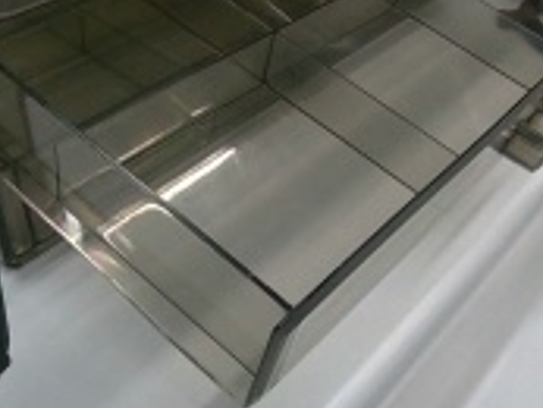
what depth is pixel (x=456, y=274) at
Answer:
0.201 m
Is pixel (x=95, y=174) further back in the scene than pixel (x=541, y=340)?
Answer:
no
distance from camera to pixel (x=211, y=296)?
Answer:
0.128 m
how far pixel (x=456, y=274) from pixel (x=337, y=26)
Answer:
0.109 m
